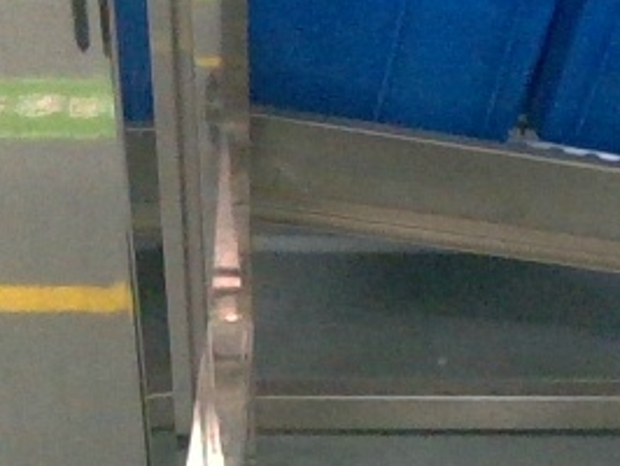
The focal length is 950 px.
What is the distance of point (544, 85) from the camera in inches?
34.83

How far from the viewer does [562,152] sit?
2.815 ft

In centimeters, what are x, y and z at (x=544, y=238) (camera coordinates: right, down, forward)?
(21.7, 0.5, 87.8)

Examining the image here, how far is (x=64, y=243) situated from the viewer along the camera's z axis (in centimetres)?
17.5

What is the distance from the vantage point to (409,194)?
851 mm

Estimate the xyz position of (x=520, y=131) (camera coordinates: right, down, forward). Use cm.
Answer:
(20.2, -9.8, 91.3)

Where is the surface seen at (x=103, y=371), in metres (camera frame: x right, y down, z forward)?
(-0.042, 0.028, 0.187)

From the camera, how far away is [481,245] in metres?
0.89

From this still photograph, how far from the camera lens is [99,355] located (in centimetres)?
18.5

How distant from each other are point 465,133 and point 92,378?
72.8cm

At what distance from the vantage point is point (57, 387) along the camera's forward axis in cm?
18.8

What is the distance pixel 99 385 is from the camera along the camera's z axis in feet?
0.62

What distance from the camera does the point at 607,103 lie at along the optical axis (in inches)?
34.46

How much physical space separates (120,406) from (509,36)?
70.8 centimetres
